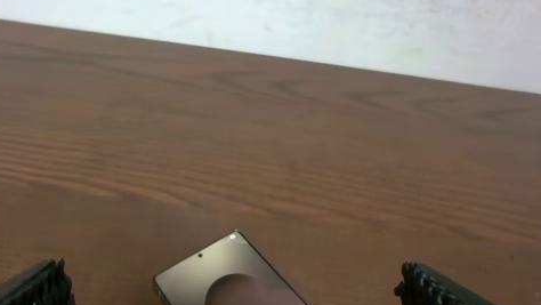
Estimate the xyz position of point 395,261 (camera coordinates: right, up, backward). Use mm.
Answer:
(103, -90, -315)

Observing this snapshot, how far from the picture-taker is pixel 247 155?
38.9 cm

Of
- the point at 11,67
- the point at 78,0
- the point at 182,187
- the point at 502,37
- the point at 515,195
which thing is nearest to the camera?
the point at 182,187

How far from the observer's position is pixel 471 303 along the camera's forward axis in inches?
2.90

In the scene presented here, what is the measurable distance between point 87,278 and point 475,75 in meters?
0.646

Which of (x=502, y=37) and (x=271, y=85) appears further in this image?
(x=502, y=37)

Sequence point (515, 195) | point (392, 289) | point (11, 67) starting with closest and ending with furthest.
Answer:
point (392, 289) < point (515, 195) < point (11, 67)

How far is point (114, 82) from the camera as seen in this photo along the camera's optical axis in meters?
0.460

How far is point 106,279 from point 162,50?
0.390 metres

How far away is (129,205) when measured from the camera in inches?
12.19

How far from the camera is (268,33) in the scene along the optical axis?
0.579 meters

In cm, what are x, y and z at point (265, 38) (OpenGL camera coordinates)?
(-0.9, 18.0, -58.3)

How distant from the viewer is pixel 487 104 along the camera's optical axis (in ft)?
1.948

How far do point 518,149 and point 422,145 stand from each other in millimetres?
139

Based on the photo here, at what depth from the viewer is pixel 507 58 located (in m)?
0.625

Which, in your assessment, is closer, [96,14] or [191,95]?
[191,95]

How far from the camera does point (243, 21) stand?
566mm

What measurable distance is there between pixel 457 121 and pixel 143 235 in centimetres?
44.7

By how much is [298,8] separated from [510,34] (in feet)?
1.101

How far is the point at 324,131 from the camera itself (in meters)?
0.451

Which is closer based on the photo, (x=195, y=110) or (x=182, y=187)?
(x=182, y=187)

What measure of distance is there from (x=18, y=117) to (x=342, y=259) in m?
0.357

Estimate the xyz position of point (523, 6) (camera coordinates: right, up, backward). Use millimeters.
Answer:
(375, 218, -575)
